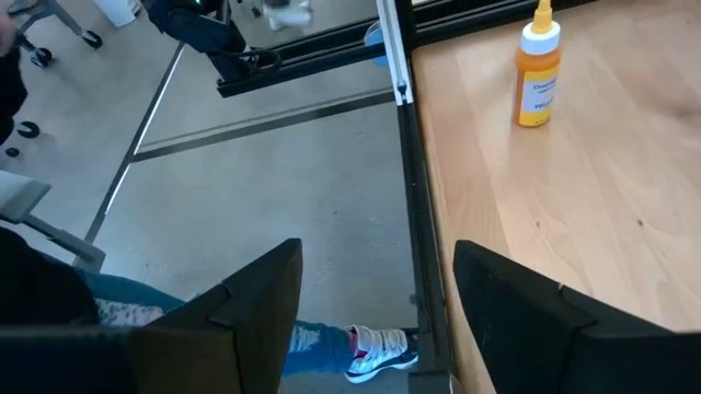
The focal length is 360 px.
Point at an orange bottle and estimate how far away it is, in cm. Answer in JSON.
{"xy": [535, 71], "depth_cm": 29.8}
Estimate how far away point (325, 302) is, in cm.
122.9
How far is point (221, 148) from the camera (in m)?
1.909
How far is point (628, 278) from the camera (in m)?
0.250
